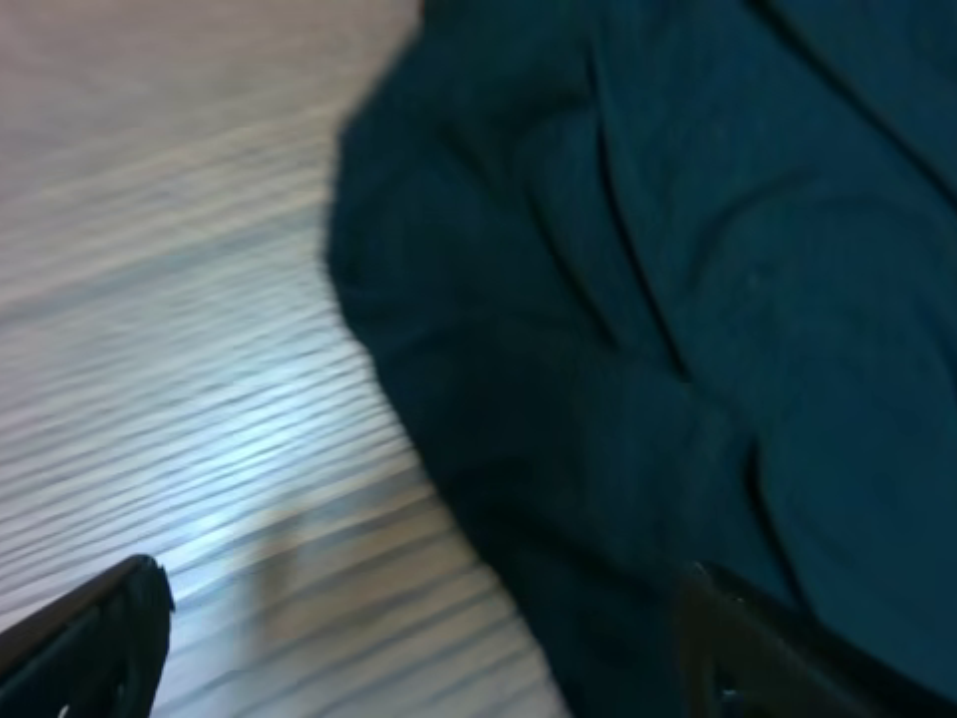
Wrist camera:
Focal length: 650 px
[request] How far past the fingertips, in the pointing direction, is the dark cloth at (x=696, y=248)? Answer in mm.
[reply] 140 mm
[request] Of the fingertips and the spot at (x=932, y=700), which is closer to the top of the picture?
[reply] the fingertips
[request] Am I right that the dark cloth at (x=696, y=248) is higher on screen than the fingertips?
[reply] yes
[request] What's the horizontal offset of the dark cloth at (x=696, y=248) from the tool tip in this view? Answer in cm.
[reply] right 9.2 cm
